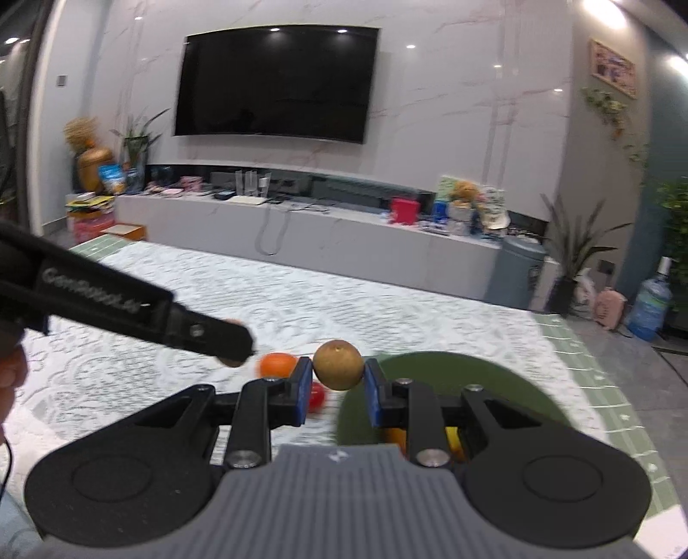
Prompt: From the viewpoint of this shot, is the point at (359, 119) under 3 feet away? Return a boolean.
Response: False

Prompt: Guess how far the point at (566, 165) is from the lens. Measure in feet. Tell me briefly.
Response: 5.0 feet from the camera.

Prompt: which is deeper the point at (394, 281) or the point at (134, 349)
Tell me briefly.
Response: The point at (394, 281) is more distant.

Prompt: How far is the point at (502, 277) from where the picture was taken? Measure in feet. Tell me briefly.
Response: Approximately 4.7 feet.

